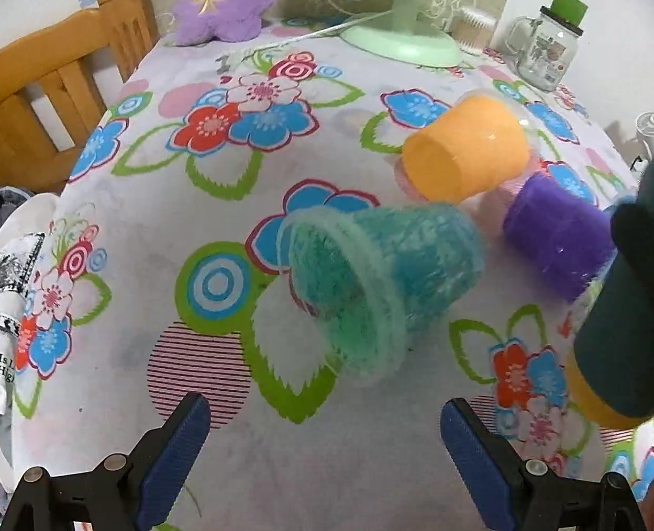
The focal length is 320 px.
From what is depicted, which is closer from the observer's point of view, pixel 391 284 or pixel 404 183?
pixel 391 284

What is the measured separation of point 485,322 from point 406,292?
95 millimetres

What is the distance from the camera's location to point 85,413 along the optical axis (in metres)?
0.13

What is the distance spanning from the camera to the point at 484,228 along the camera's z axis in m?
0.21

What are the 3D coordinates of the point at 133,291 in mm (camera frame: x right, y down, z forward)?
(-115, 12, 166)

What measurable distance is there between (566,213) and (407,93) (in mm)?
204

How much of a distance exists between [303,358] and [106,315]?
0.399 feet

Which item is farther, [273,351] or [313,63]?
[313,63]

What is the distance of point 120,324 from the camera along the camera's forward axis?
0.16m

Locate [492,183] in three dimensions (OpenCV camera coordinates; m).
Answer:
(0.110, -0.058, 0.190)

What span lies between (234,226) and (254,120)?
11.3 centimetres

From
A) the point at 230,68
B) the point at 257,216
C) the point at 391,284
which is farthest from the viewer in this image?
the point at 230,68

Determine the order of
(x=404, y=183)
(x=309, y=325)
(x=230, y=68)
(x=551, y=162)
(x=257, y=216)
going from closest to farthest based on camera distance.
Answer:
(x=309, y=325), (x=257, y=216), (x=404, y=183), (x=551, y=162), (x=230, y=68)

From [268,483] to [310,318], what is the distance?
0.09 metres

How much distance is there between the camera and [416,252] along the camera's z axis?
4.60 inches

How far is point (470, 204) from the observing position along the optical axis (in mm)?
217

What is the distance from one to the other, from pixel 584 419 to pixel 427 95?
1.050ft

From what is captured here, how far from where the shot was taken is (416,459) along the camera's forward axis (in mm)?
134

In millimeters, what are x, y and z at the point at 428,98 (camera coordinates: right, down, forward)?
(102, -175, 288)

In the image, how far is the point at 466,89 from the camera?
1.031 ft

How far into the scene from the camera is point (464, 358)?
0.16 m

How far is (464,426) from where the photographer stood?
0.290ft

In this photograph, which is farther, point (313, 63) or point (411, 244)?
point (313, 63)
